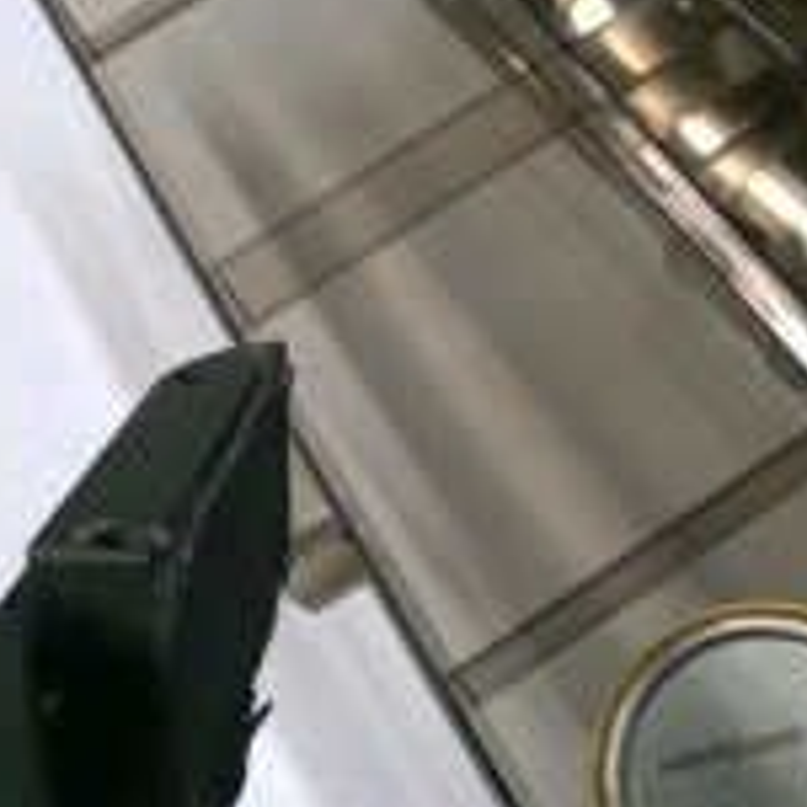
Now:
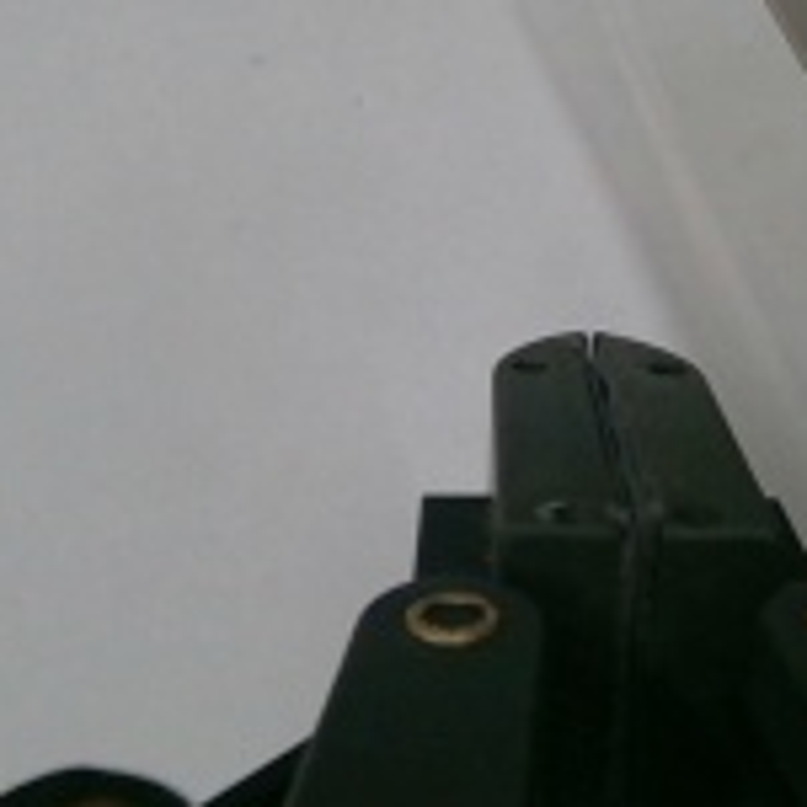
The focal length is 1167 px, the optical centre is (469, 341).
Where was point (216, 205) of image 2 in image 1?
out of view
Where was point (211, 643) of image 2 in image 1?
out of view
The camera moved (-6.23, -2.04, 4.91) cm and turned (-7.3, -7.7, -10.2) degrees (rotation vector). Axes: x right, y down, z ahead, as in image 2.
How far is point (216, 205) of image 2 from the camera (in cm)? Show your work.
In image 1: out of view, so can't triangulate
Estimated depth ~ 20.2 cm
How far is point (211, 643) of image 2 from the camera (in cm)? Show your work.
In image 1: out of view, so can't triangulate
Estimated depth ~ 16.9 cm
